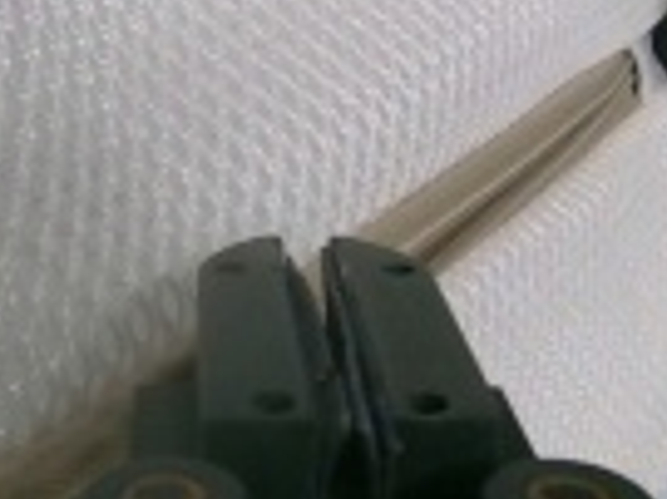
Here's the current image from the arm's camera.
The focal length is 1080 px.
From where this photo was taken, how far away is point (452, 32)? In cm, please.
18.1cm
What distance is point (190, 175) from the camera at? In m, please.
0.120m
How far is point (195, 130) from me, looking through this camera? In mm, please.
126mm
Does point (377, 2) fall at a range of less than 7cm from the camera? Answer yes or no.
no
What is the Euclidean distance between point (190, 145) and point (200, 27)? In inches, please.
0.9in
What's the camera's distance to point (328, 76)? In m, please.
0.157m
